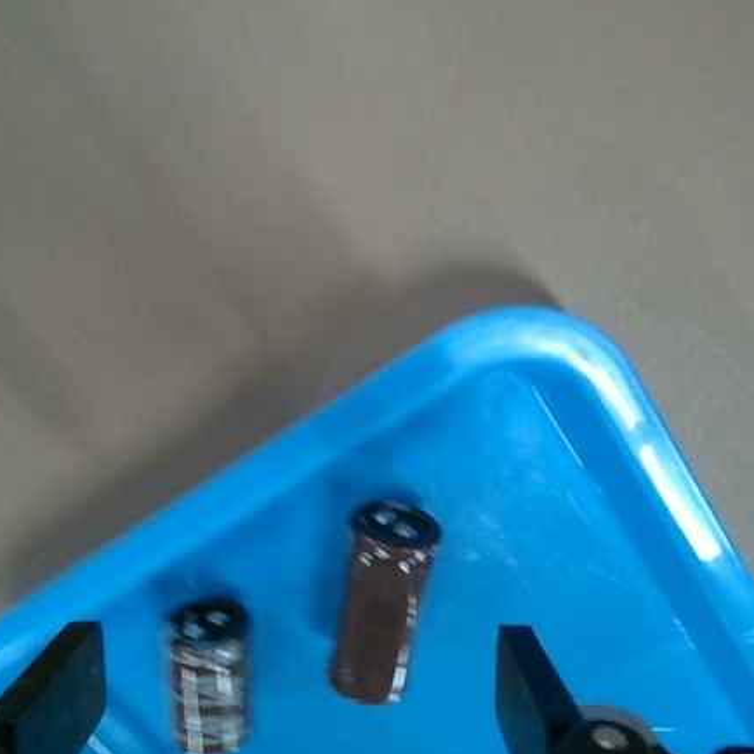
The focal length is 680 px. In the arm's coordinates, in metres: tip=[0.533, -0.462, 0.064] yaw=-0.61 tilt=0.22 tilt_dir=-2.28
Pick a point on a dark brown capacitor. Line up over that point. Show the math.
Dark brown capacitor: at (396, 537)
Where the gripper would land: (316, 527)
Error right in the image ≈ 0.026 m
Error up in the image ≈ 0.010 m
Image right, in the arm's axes = (cos(yaw), sin(yaw)) = (cos(-0.61), sin(-0.61)) = (0.820, -0.573)
Image up, in the arm's axes = (-sin(yaw), cos(yaw)) = (0.573, 0.820)
Move = error right × image right + error up × image up = 0.026 × (0.820, -0.573) + 0.010 × (0.573, 0.820) = (0.027, -0.007) m
Goal = tip + move = (0.533, -0.462) + (0.027, -0.007) = (0.560, -0.469) m
Length of the move = √(0.027² + (-0.007)²) = 0.028 m
Lined up before the move (within 0.02 m)? 0.028 ≥ 0.02, so no
